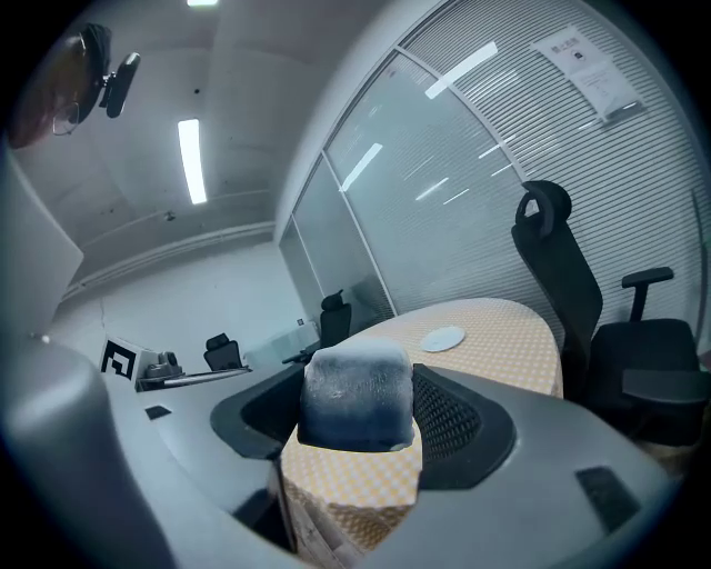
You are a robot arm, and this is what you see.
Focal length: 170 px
Query: What's the distance to the plate from the camera position? Measure in metres. If it isn't there, say None.
Result: around 0.516m
Query: Give the depth of pixel [362, 377] relative to the camera. Measure in metres.
Result: around 0.090m
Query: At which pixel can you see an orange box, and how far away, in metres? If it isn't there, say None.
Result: None
Query: farther from camera: pixel [510, 273] than pixel [307, 187]?
Result: no
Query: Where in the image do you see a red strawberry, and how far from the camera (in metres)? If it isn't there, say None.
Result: None
